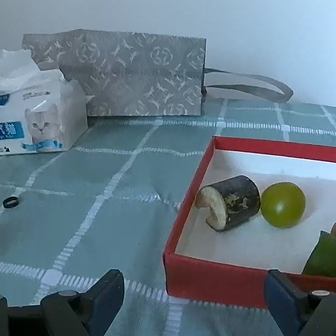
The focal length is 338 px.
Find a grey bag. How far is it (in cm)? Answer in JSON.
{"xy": [131, 76], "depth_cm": 47.1}
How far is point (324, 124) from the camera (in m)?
0.496
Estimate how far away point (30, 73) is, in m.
0.356
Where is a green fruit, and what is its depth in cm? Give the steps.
Pixel: (284, 205)
Edge pixels: (283, 181), (283, 228)
Size in pixels = 228 - 181 = 47 px
True size ~ 3.5 cm
Depth = focal length * true size / size in pixels = 338 * 3.5 / 47 = 25.2 cm
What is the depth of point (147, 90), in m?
0.475
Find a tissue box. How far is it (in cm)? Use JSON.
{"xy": [27, 121], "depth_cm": 36.1}
